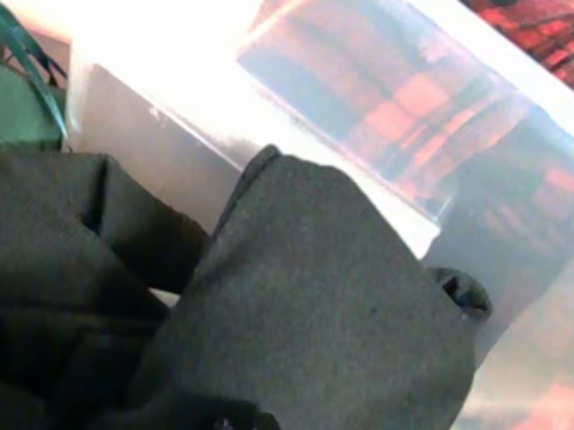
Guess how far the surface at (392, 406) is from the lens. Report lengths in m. 0.107 m.
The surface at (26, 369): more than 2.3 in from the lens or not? Yes.
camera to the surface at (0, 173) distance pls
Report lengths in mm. 123 mm.
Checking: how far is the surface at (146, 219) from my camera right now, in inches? 5.3 in.
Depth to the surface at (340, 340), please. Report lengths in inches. 4.1 in.
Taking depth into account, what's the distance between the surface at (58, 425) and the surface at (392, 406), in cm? 6.6 cm.
